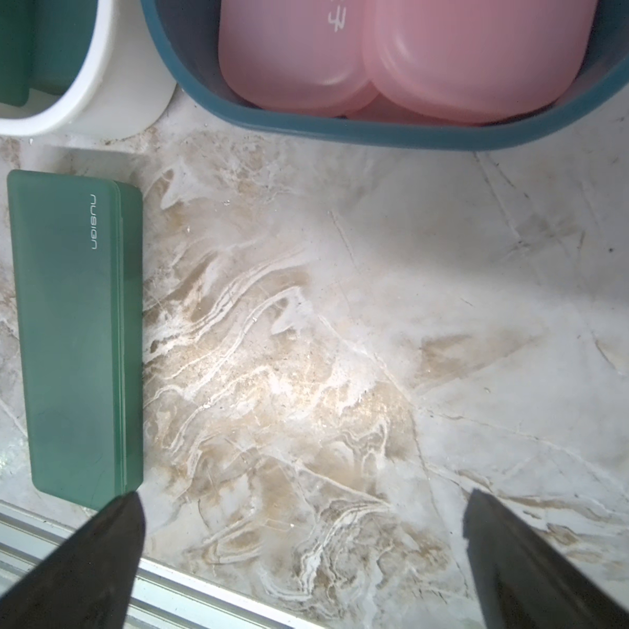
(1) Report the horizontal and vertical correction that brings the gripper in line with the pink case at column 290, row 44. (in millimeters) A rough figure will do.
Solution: Move 7 millimeters left and 113 millimeters up to align with the pink case at column 290, row 44.
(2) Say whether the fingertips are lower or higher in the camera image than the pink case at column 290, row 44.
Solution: In the camera image, the fingertips appear lower than the pink case at column 290, row 44.
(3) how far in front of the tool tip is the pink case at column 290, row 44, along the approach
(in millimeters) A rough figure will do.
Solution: Looks like 101 millimeters.
